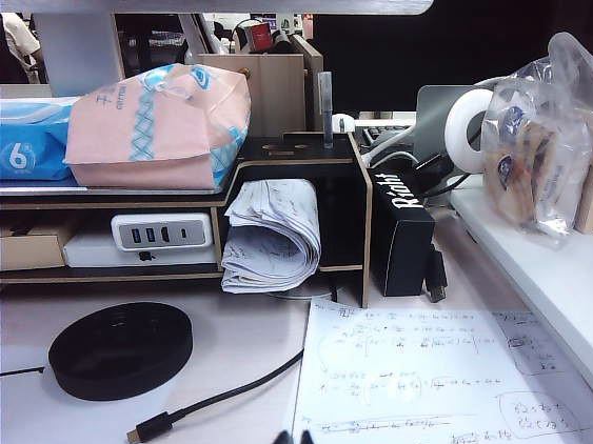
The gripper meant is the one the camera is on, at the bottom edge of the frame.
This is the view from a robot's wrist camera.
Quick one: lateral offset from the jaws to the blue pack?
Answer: Left: 23.8 centimetres
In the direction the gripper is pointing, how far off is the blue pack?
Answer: 30.3 centimetres
